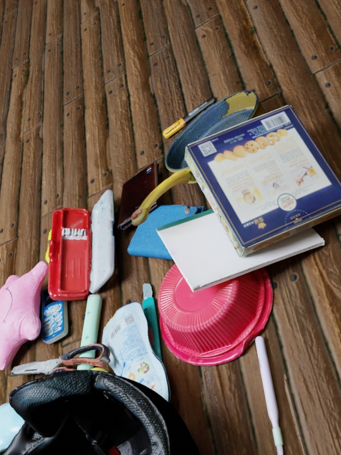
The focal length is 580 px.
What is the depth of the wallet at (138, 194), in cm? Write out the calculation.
Edge pixels: (157, 162), (117, 227)
True span ≈ 14.1 cm
Apparent span = √((157 − 117)² + (227 − 162)²) = 76 px
Depth = focal length × true span ÷ apparent span = 580 × 14.1 ÷ 76 = 107.6 cm
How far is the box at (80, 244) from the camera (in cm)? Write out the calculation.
Edge pixels: (111, 190), (51, 298)
True span ≈ 22.8 cm
Apparent span = √((111 − 51)² + (298 − 190)²) = 124 px
Depth = focal length × true span ÷ apparent span = 580 × 22.8 ÷ 124 = 106.6 cm
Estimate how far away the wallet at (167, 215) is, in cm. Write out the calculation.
Edge pixels: (128, 253), (203, 207)
True span ≈ 15.2 cm
Apparent span = √((203 − 128)² + (253 − 207)²) = 88 px
Depth = focal length × true span ÷ apparent span = 580 × 15.2 ÷ 88 = 100.2 cm
